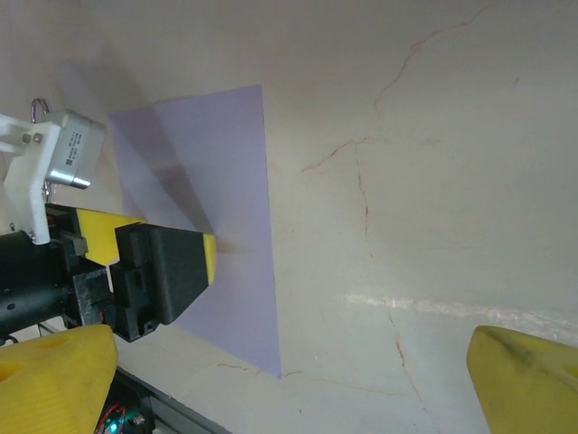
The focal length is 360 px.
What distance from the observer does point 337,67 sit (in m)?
0.173

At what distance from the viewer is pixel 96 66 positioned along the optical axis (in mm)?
328

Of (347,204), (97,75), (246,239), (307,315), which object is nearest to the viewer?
(347,204)

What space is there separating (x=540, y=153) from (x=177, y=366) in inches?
13.44

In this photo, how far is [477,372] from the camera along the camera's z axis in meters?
0.091

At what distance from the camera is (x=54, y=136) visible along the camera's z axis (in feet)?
0.640

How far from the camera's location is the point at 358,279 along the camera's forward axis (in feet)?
0.624

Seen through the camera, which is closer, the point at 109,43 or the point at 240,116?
the point at 240,116

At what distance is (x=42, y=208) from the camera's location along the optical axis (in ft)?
0.637

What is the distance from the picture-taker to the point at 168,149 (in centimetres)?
27.9

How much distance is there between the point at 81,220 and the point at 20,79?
0.331 meters

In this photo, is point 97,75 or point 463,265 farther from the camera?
point 97,75

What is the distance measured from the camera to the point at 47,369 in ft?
0.229

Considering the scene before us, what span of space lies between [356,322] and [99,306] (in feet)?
0.472

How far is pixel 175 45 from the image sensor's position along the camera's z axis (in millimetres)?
248

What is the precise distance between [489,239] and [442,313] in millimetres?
42

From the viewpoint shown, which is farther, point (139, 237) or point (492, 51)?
point (139, 237)

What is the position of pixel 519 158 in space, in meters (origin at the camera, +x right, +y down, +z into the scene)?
(0.088, -0.022, 0.133)

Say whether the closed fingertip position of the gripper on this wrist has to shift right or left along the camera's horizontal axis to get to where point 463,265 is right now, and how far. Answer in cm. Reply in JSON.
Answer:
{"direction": "right", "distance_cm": 7.6}

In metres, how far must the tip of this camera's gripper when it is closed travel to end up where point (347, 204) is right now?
0.104

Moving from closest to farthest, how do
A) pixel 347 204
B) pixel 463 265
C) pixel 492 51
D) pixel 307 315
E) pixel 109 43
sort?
pixel 492 51 → pixel 463 265 → pixel 347 204 → pixel 307 315 → pixel 109 43

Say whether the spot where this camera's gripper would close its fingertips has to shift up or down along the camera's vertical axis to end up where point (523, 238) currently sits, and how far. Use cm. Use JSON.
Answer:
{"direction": "up", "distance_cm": 2.5}

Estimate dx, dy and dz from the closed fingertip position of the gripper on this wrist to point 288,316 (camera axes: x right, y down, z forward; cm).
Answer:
(0.0, 3.1, 13.7)

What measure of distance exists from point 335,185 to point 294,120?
4.3cm

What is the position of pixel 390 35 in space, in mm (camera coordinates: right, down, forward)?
(45, -79, 154)

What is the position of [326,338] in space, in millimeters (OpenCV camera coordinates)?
(24, 73, 214)

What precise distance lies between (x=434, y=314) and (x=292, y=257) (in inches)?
3.41
